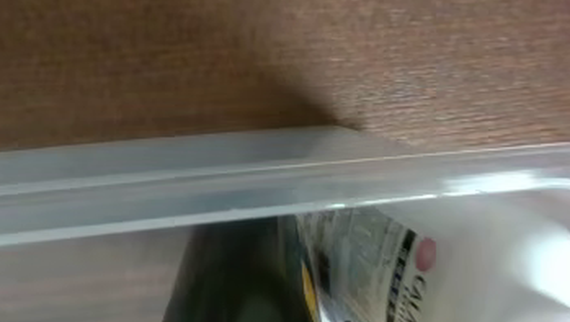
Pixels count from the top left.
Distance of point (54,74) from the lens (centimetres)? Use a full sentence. The camera sees point (54,74) at a depth of 15.7cm.
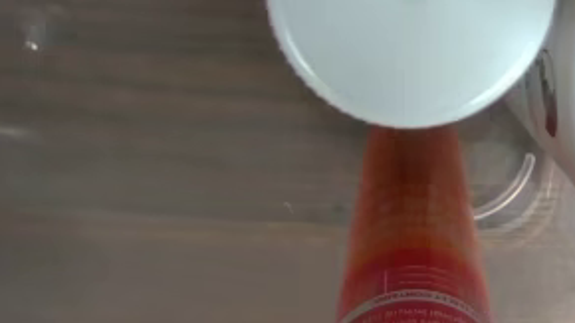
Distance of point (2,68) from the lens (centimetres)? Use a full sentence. The camera sees point (2,68) at a depth of 19.9cm.
